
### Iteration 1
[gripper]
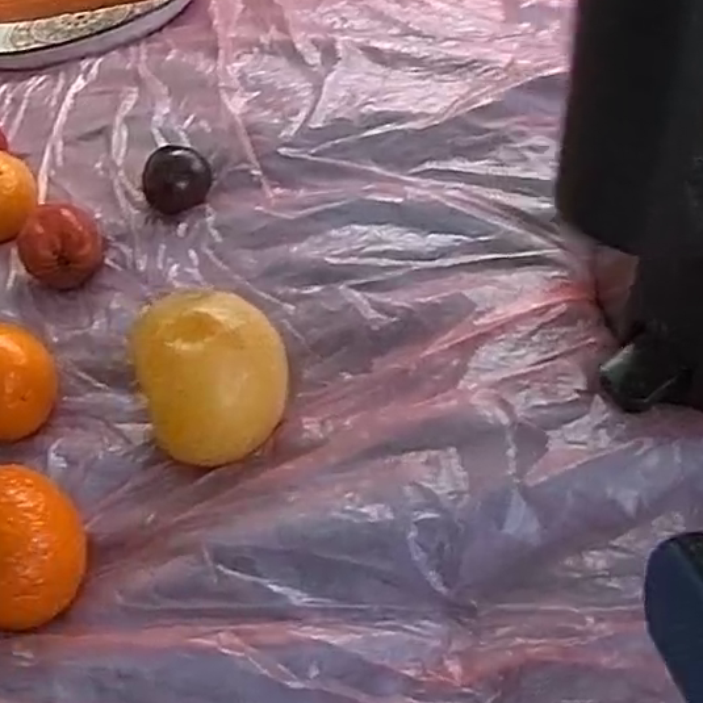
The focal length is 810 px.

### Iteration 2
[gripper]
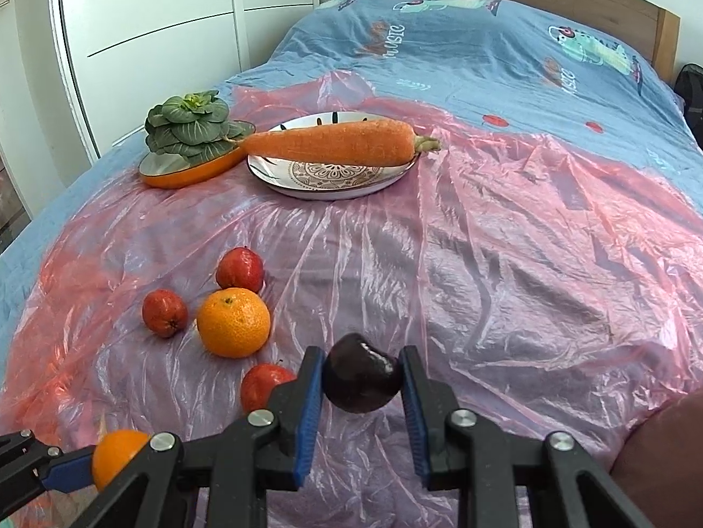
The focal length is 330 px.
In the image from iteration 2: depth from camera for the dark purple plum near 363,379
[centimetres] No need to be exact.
10 centimeters
